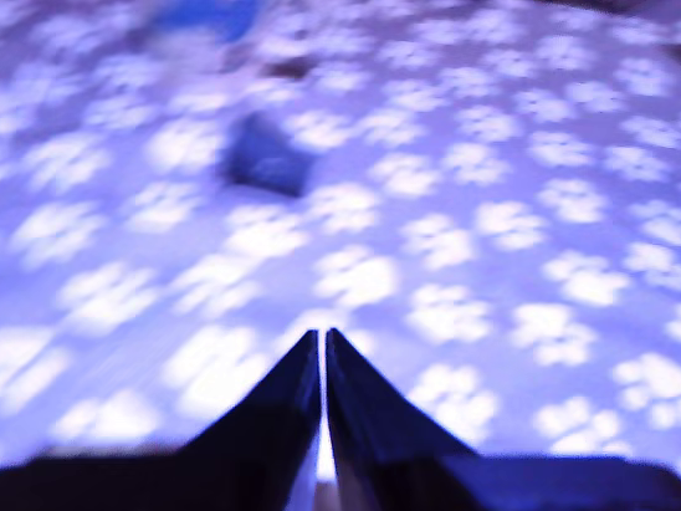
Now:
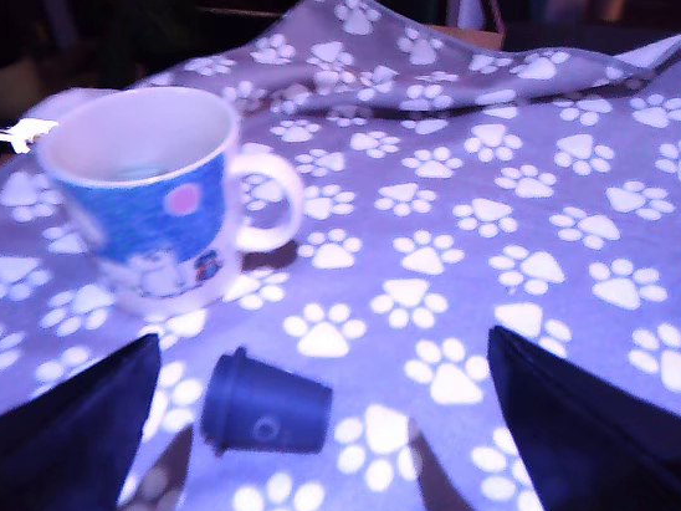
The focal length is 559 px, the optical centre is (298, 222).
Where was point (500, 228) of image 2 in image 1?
[475, 89]
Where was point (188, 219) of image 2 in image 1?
[234, 5]
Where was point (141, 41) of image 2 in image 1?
out of view
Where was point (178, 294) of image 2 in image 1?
[211, 73]
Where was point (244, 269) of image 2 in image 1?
[263, 72]
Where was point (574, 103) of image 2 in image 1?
[567, 7]
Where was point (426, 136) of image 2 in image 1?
[437, 8]
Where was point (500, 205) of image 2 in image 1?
[480, 73]
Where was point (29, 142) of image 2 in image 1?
out of view
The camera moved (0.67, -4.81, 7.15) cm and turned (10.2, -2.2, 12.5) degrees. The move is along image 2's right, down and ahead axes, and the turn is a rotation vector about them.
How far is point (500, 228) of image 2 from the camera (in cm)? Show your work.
In image 1: (475, 89)
Lens distortion: small
With the camera's turn undone = (475, 89) rotated by (-10.2, 2.2, -12.5) degrees = (471, 153)
Parallax in y = 153 - 228 = -75 px
Pixels from centre = 153 - 222 = -69 px
Depth = (focal length * move down - pixels from centre * move ahead) / parallax = (559 * (-4.81) - (-69) * 7.15) / (-75) = (-2688.79 - (-493.35)) / (-75) = -2195.44 / (-75) = 29.3 cm
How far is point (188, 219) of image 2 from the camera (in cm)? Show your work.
In image 1: (234, 5)
Lens distortion: small
With the camera's turn undone = (234, 5) rotated by (-10.2, 2.2, -12.5) degrees = (226, 129)
Parallax in y = 129 - 219 = -90 px
Pixels from centre = 129 - 222 = -93 px
Depth = (focal length * move down - pixels from centre * move ahead) / parallax = (559 * (-4.81) - (-93) * 7.15) / (-90) = (-2688.79 - (-664.95)) / (-90) = -2023.84 / (-90) = 22.5 cm
